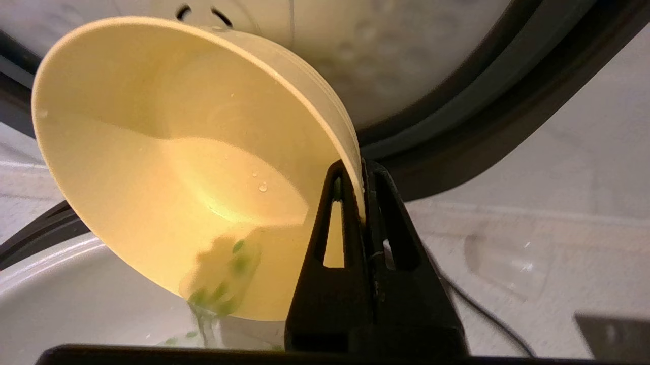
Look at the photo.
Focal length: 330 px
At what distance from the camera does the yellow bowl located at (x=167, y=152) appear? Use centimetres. around 19.4 cm
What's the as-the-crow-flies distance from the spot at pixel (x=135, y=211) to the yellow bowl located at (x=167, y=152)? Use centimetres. around 3.8 cm
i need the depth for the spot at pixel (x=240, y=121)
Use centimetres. around 18.3 cm
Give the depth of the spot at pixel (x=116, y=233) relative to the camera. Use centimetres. around 17.4 cm
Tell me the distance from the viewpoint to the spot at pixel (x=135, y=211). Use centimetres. around 18.5 cm
